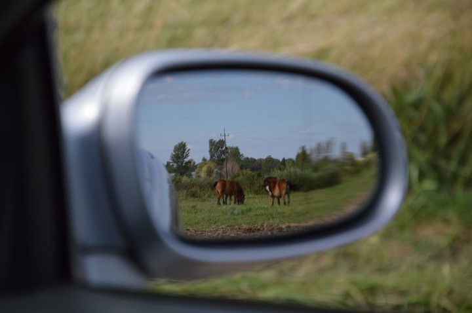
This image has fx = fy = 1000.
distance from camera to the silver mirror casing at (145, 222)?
Roughly 27.3 inches from the viewpoint.

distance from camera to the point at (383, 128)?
Roughly 35.2 inches from the viewpoint.

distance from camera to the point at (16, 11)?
Roughly 22.6 inches from the viewpoint.

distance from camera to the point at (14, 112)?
Roughly 25.6 inches from the viewpoint.

